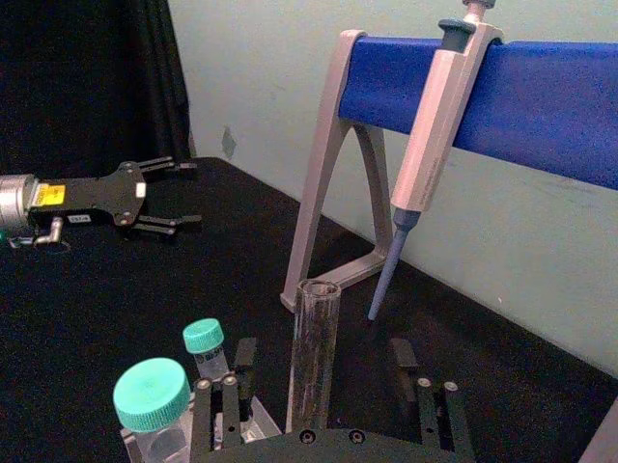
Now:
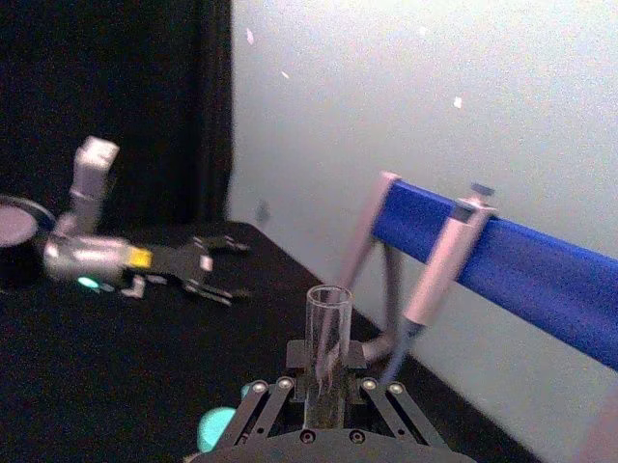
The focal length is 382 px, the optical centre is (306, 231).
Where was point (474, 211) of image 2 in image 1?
[469, 30]
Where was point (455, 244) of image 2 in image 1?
[446, 90]
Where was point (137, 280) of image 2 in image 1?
[55, 223]
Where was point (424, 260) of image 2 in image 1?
[408, 130]
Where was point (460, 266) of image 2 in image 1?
[455, 123]
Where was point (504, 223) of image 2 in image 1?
[514, 45]
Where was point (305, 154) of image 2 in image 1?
[258, 56]
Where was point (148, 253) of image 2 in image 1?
[61, 189]
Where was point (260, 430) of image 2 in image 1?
on the gripper
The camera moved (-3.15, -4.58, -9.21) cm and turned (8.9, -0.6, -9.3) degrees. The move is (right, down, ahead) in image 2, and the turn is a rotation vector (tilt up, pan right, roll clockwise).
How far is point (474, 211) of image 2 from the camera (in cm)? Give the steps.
Match in image 1: (469, 30)
Lens distortion: small
Corrected for the turn = (469, 30) rotated by (-8.9, 0.6, 9.3) degrees = (488, 126)
Parallax in y = 126 - 211 = -85 px
Pixels from centre = 126 - 231 = -105 px
Depth = (focal length × move down - pixels from centre × move ahead) / parallax = (382 × (-4.58) - (-105) × (-9.21)) / (-85) = (-1749.56 - 967.05) / (-85) = -2716.61 / (-85) = 32.0 cm
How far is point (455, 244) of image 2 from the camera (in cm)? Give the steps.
Match in image 1: (446, 90)
Lens distortion: small
Corrected for the turn = (446, 90) rotated by (-8.9, 0.6, 9.3) degrees = (461, 177)
Parallax in y = 177 - 244 = -67 px
Pixels from centre = 177 - 231 = -54 px
Depth = (focal length × move down - pixels from centre × move ahead) / parallax = (382 × (-4.58) - (-54) × (-9.21)) / (-67) = (-1749.56 - 497.34) / (-67) = -2246.9 / (-67) = 33.5 cm
